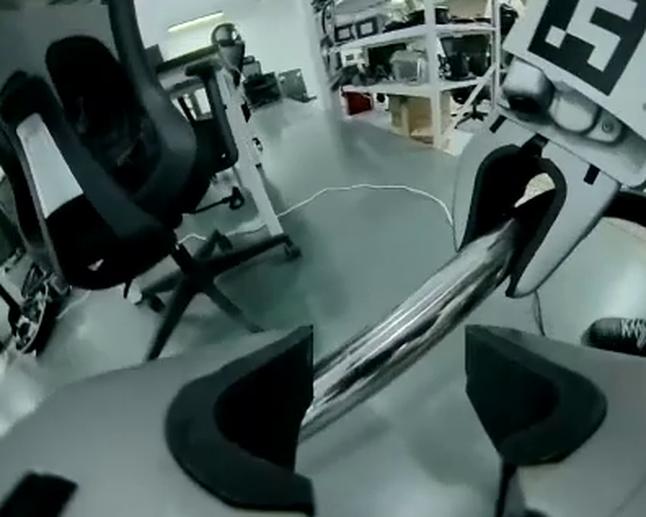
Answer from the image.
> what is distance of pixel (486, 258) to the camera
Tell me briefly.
Pixel (486, 258) lies at roughly 13.2 centimetres from the camera.
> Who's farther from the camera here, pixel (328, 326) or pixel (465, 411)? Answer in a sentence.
Of pixel (328, 326) and pixel (465, 411), the more remote from the camera is pixel (328, 326).
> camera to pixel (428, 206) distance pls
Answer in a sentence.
Seen from the camera, pixel (428, 206) lies at a depth of 95.5 centimetres.
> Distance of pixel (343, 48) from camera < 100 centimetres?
no
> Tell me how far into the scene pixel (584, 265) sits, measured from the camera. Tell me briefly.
The photo places pixel (584, 265) at a depth of 51.3 centimetres.
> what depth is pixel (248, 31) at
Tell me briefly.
Pixel (248, 31) is at a depth of 428.5 centimetres.
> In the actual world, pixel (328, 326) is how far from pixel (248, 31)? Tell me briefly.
The straight-line distance between pixel (328, 326) and pixel (248, 31) is 659.3 centimetres.
